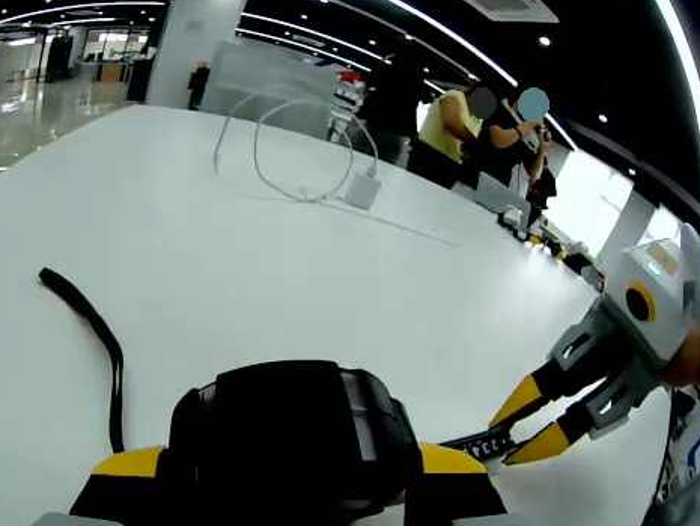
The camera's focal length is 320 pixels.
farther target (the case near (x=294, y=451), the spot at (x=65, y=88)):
the spot at (x=65, y=88)
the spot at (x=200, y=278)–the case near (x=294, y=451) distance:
7.7 in
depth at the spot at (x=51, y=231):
7.6 in
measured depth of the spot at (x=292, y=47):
204.7 in
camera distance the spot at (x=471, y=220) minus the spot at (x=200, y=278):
27.6 in
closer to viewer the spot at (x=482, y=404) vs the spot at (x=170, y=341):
the spot at (x=170, y=341)
